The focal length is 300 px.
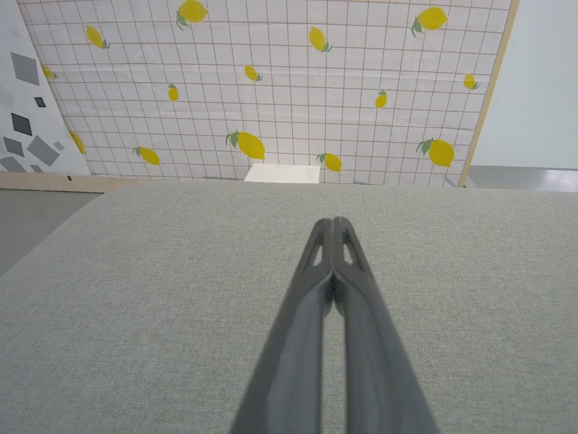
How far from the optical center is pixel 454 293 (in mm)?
241

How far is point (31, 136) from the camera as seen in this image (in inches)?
38.94

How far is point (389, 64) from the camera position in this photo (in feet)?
2.36

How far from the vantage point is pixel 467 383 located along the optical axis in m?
0.18

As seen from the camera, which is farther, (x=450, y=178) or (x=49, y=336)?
(x=450, y=178)

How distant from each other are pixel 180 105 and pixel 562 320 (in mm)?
934

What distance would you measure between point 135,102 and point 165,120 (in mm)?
92

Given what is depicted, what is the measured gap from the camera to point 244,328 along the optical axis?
23.4 cm

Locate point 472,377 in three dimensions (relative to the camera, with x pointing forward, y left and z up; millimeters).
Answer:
(187, -124, -109)

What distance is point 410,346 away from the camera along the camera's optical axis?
20.8 cm

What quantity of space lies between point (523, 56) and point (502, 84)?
91mm

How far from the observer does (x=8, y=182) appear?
44.58 inches

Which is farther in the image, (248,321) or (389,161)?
(389,161)

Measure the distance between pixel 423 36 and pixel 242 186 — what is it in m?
0.61

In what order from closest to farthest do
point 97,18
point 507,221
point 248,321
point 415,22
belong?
point 248,321
point 507,221
point 415,22
point 97,18

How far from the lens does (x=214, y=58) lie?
0.77 m

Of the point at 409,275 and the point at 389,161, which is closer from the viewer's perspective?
the point at 409,275

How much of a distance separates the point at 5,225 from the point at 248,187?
1.04m

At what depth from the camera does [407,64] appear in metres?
0.71

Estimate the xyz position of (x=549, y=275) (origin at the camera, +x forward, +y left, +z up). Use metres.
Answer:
(0.247, -0.242, -0.056)

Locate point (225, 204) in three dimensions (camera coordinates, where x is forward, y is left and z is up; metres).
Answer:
(0.386, 0.081, 0.017)

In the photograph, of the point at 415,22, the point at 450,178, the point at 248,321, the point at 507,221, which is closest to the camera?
the point at 248,321

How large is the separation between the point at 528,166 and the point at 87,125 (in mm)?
1514
